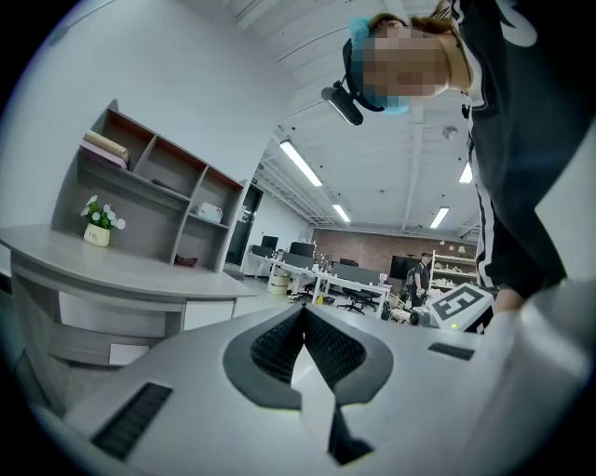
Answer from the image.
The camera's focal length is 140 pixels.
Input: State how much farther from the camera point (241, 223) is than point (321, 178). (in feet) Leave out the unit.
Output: 2.2
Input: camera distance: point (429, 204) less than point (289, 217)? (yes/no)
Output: Yes
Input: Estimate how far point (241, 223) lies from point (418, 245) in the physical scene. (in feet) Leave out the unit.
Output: 18.4
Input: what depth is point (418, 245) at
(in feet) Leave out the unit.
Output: 12.5
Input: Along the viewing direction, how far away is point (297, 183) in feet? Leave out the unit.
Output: 11.9
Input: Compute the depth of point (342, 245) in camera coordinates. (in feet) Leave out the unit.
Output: 16.7
